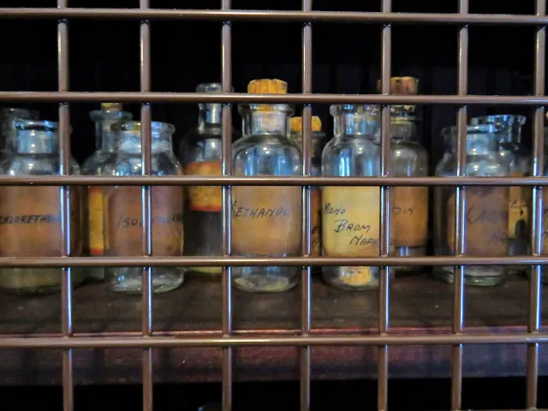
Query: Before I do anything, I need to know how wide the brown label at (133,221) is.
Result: Roughly 56 millimeters
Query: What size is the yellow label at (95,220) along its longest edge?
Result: Roughly 52 millimeters
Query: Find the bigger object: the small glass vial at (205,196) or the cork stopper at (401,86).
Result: The small glass vial
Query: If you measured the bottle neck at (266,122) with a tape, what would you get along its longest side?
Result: Roughly 36 millimeters
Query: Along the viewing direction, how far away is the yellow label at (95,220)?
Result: Roughly 570 millimeters
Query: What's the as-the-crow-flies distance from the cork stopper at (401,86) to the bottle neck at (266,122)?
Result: Roughly 112 millimeters
